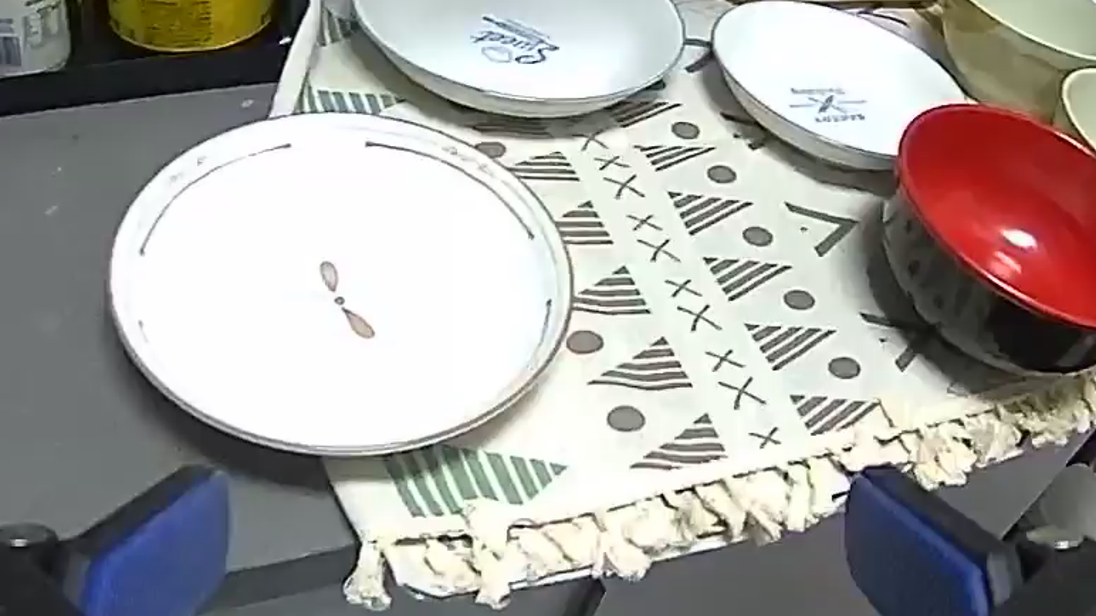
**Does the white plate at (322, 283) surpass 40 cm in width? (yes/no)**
No.

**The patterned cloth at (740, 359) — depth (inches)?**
About 19 in.

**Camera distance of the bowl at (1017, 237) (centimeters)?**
About 55 cm.

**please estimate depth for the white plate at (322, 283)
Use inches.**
About 18 in.

